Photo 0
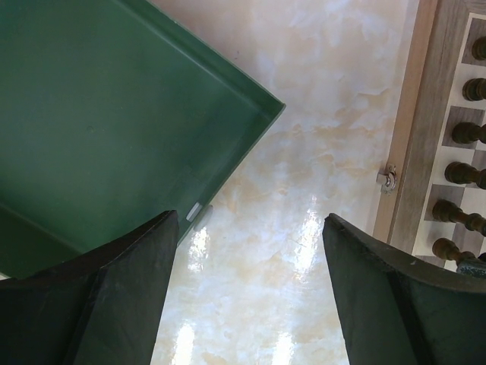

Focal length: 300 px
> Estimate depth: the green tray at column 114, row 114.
approximately 22.0 centimeters
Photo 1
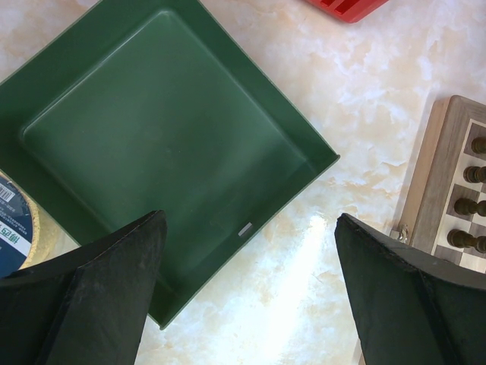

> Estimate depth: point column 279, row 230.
approximately 28.6 centimeters
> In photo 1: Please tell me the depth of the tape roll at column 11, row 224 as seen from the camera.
approximately 21.7 centimeters
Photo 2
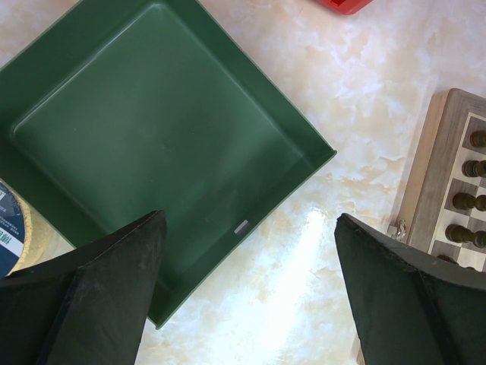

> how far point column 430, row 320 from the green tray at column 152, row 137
approximately 24.2 centimeters
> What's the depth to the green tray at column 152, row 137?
approximately 26.2 centimeters
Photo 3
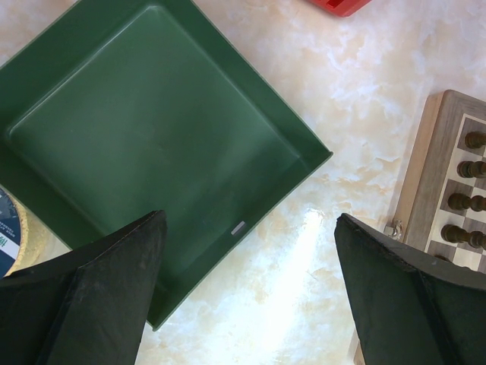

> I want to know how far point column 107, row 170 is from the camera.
approximately 25.8 centimeters
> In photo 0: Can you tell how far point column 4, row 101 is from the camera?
approximately 21.1 centimeters
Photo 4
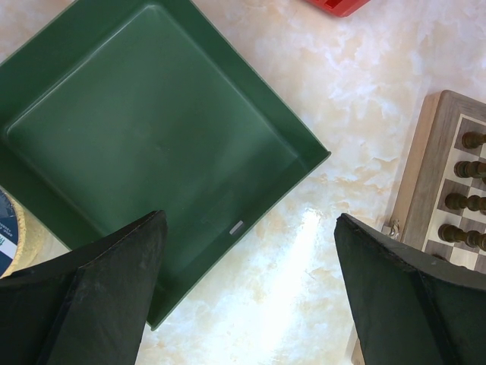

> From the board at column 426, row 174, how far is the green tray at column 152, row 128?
approximately 25.9 centimeters
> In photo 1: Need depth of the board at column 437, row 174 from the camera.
approximately 28.1 centimeters
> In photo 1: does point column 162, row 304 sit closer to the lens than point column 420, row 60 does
yep
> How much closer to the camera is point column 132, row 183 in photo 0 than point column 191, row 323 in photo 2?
4.3 centimeters
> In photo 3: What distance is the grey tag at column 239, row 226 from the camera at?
approximately 24.9 centimeters
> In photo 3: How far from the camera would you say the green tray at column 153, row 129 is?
approximately 26.2 centimeters
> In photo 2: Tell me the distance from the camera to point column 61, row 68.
approximately 23.7 centimeters
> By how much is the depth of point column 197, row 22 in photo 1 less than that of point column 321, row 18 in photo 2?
3.7 centimeters
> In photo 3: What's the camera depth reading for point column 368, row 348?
approximately 10.6 centimeters
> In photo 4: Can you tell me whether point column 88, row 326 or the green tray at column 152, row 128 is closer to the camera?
point column 88, row 326
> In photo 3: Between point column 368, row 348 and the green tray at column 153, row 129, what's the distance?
approximately 22.8 centimeters
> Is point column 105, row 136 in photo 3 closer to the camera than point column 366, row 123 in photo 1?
yep
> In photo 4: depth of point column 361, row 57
approximately 29.2 centimeters
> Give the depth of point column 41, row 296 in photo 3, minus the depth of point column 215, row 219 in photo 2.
-21.0 centimeters
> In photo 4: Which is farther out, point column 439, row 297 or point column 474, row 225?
point column 474, row 225
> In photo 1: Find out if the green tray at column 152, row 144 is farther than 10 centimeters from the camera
yep
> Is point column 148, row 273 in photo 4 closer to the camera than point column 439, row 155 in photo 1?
yep
